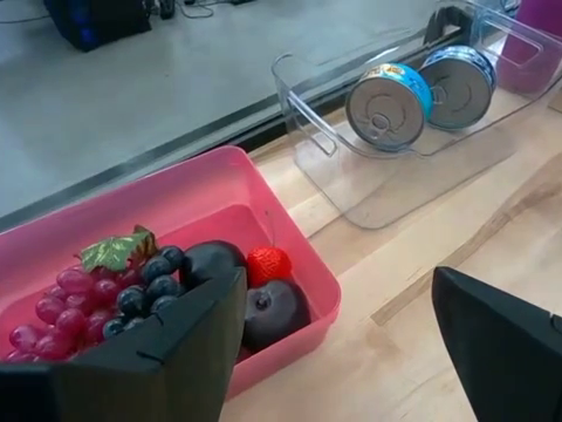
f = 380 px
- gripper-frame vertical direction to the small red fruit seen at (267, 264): Down
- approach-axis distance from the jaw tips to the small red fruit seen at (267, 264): 165mm
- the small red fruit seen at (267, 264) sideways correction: Left: 42mm
